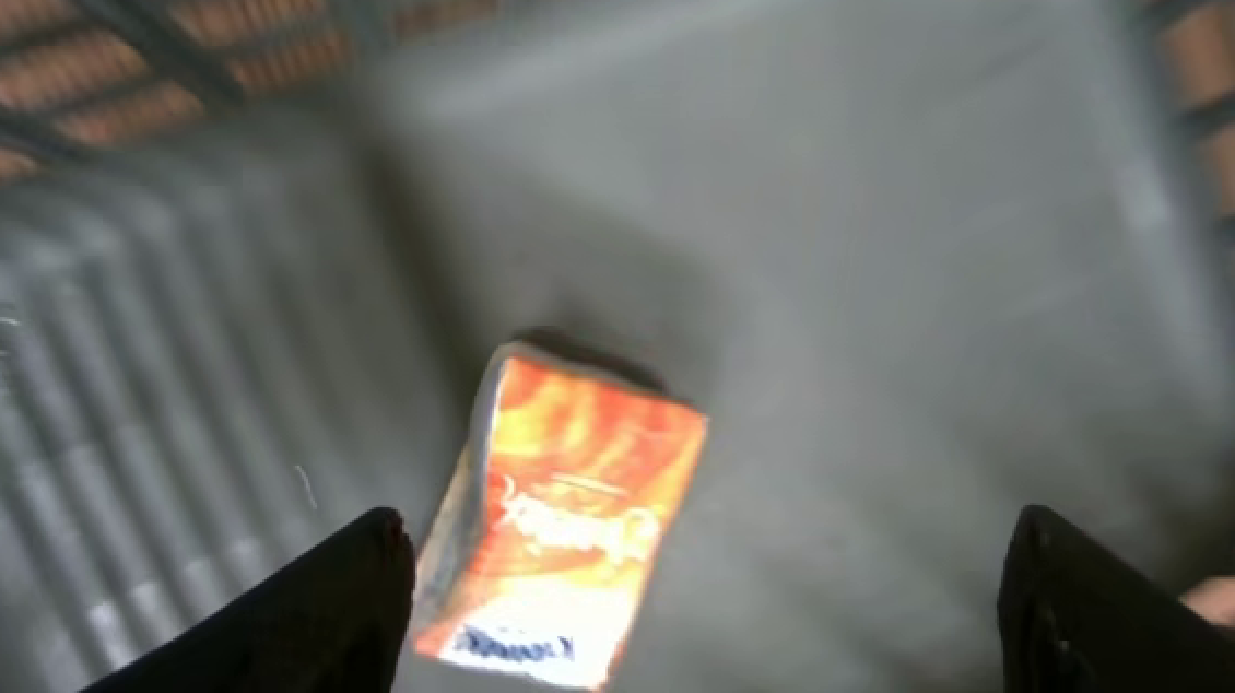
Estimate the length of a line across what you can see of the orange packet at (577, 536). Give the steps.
Actual span ≈ 5.4 cm
Endpoints: (449, 490), (652, 564)
Span in the image = √((652 - 449)² + (564 - 490)²) = 216 px
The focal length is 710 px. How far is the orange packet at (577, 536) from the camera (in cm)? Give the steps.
Distance from the camera = focal length × actual span / span in the image = 710 × 5.4 / 216 = 17.8 cm
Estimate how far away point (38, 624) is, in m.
0.17
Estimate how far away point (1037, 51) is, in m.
0.23
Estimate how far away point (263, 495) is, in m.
0.19
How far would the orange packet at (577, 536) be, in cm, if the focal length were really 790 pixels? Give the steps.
Distance from the camera = focal length × actual span / span in the image = 790 × 5.4 / 216 = 19.8 cm
